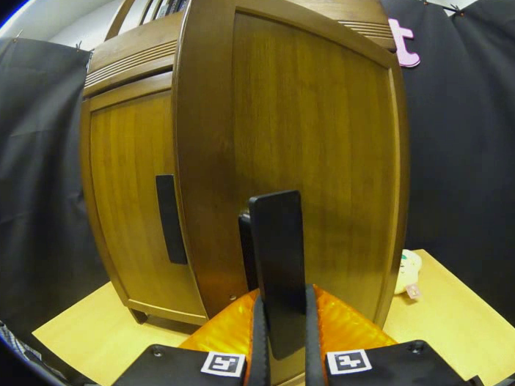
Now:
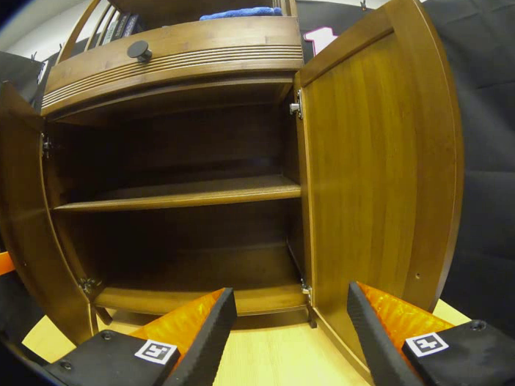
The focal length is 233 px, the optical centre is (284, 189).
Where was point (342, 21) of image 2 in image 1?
[406, 14]
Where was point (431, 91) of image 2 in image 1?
moved
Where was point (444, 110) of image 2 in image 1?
moved
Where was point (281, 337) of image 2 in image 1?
hidden
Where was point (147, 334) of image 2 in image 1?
on the gripper
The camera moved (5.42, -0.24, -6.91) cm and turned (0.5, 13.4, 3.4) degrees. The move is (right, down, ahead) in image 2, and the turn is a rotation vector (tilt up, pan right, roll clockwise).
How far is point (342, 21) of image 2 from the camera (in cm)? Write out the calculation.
In image 1: (406, 14)
Lens distortion: too large to triangulate
Depth by eye ≈ 87.3 cm
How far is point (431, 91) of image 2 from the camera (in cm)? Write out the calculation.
In image 1: it moved, so can't triangulate
Depth by eye ≈ 12.2 cm
